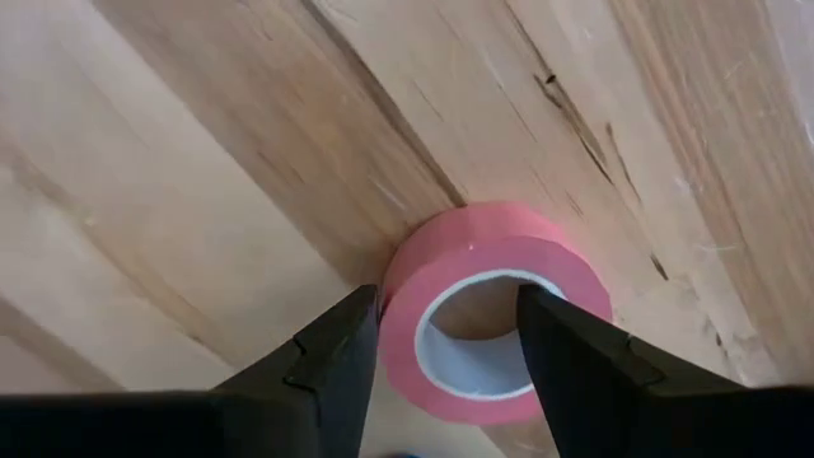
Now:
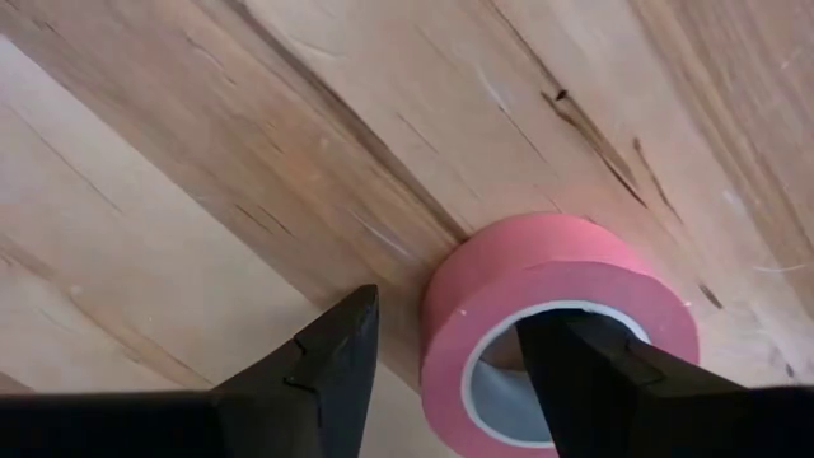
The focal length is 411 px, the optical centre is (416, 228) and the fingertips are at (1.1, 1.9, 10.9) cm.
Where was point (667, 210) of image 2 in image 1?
[629, 188]
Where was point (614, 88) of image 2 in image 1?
[594, 78]
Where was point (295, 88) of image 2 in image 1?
[323, 48]
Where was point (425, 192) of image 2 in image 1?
[428, 155]
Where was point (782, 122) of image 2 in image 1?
[724, 122]
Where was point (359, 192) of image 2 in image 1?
[370, 149]
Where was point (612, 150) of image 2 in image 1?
[588, 131]
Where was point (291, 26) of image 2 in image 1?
out of view
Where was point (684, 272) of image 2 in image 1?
[639, 244]
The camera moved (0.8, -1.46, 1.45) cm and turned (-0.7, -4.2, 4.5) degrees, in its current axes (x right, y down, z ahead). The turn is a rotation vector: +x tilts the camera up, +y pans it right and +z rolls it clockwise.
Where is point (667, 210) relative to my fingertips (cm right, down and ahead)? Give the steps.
Match in image 1: (629, 188)
Lens distortion: small
Without the rotation = (629, 188) rotated by (0.7, 4.2, -4.5) degrees = (665, 163)
Parallax in y = 163 − 210 = -47 px
Pixels from centre = 163 − 228 = -65 px
Depth = (focal length × move down − pixels from centre × move ahead) / parallax = (411 × (-1.46) − (-65) × 1.45) / (-47) = (-600.06 − (-94.25)) / (-47) = -505.81 / (-47) = 10.8 cm
Right of the camera = (x − centre x) × depth / focal length = (667 − 416) × 10.8 / 411 = 6.6 cm
Down from the camera = (y − centre y) × depth / focal length = (210 − 228) × 10.8 / 411 = -0.5 cm
Offset = (right, down, depth) − fingertips = (6.6, -0.5, 10.8) − (1.1, 1.9, 10.9) = (5.5, -2.4, -0.1) cm
Between the fingers? no
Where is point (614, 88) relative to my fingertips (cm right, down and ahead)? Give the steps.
Match in image 1: (594, 78)
Lens distortion: small
Without the rotation = (594, 78) rotated by (0.7, 4.2, -4.5) degrees = (619, 52)
Parallax in y = 52 − 88 = -36 px
Pixels from centre = 52 − 228 = -176 px
Depth = (focal length × move down − pixels from centre × move ahead) / parallax = (411 × (-1.46) − (-176) × 1.45) / (-36) = (-600.06 − (-255.2)) / (-36) = -344.86 / (-36) = 9.6 cm
Right of the camera = (x − centre x) × depth / focal length = (614 − 416) × 9.6 / 411 = 4.6 cm
Down from the camera = (y − centre y) × depth / focal length = (88 − 228) × 9.6 / 411 = -3.3 cm
Offset = (right, down, depth) − fingertips = (4.6, -3.3, 9.6) − (1.1, 1.9, 10.9) = (3.5, -5.2, -1.3) cm
Between the fingers? no
